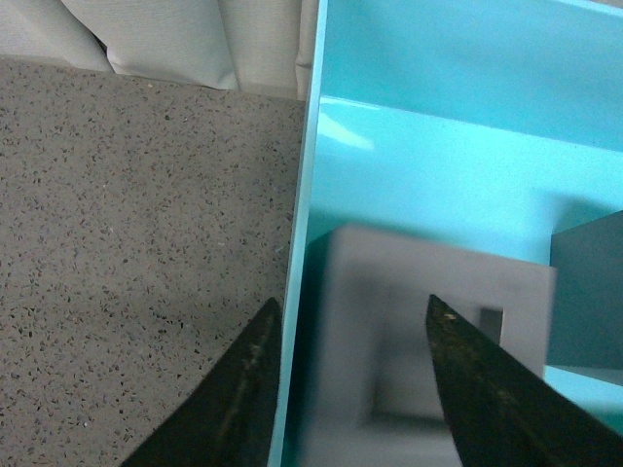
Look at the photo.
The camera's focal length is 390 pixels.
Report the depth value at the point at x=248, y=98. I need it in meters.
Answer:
0.262
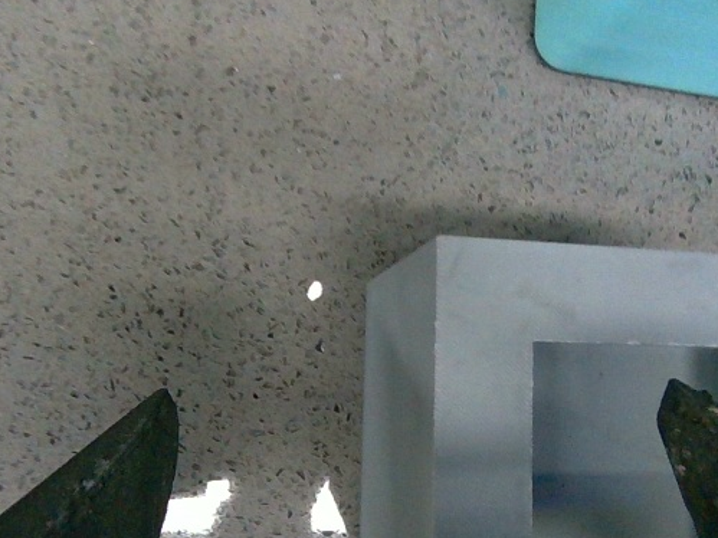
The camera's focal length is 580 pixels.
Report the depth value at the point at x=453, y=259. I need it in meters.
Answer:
0.109
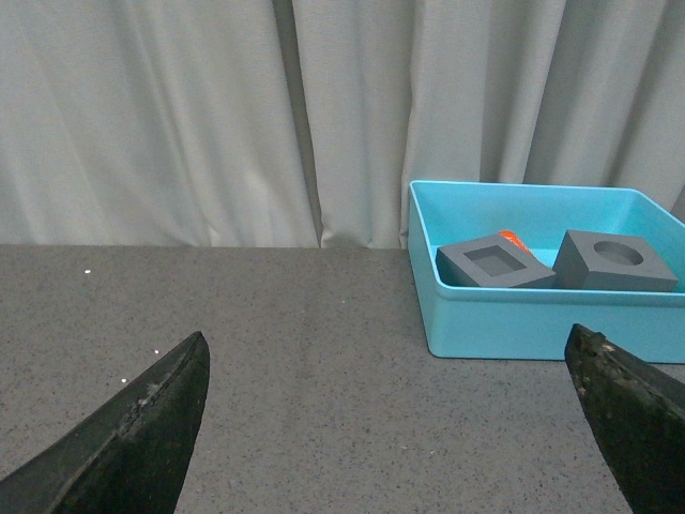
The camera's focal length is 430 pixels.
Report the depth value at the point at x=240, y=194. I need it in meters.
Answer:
0.590
